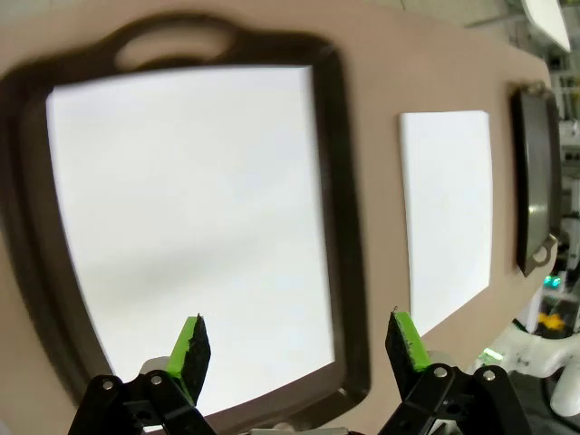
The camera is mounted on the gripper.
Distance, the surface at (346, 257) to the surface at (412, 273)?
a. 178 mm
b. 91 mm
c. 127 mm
c.
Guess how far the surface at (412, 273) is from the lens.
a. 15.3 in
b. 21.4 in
a.
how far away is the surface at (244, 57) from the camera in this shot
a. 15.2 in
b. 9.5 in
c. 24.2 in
b.
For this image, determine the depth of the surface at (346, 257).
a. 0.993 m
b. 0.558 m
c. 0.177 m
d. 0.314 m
d.
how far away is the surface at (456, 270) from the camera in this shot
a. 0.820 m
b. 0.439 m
b.
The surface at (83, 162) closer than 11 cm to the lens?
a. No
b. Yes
a.
